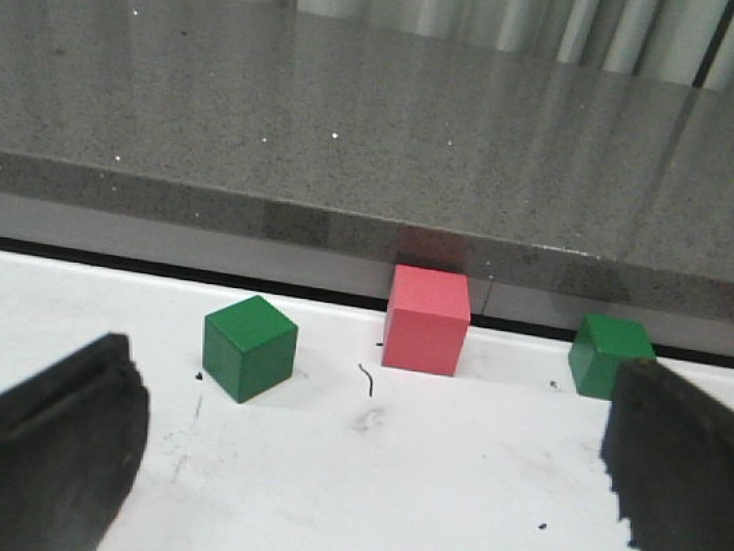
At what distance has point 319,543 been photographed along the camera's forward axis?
393mm

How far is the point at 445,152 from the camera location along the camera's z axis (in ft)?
2.17

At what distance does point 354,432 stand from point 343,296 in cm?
14.9

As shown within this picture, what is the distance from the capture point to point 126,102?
63.6cm

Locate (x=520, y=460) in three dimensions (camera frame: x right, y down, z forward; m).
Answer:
(0.108, 0.130, 0.468)

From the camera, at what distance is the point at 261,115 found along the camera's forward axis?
2.167ft

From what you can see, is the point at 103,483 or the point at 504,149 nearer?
the point at 103,483

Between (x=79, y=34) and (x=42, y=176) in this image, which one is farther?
(x=79, y=34)

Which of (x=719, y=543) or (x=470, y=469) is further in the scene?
(x=470, y=469)

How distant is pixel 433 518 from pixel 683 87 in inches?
36.00

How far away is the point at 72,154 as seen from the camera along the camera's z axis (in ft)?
1.75

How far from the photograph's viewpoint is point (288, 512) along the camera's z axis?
0.41 metres

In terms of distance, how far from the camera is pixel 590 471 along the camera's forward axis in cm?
47.0

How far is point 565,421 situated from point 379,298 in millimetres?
184

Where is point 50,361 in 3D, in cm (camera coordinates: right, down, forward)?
(-22.2, 6.0, 47.7)

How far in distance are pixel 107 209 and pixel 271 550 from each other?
0.31m

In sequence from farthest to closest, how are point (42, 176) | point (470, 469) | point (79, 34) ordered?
1. point (79, 34)
2. point (42, 176)
3. point (470, 469)

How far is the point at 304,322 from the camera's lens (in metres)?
0.55

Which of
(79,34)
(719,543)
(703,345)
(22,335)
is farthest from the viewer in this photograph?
(79,34)

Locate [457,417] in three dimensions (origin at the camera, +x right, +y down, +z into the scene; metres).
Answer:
(0.067, 0.105, 0.492)

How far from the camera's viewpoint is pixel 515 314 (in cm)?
57.6

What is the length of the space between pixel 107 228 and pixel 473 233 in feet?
1.00

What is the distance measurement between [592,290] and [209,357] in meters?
0.32
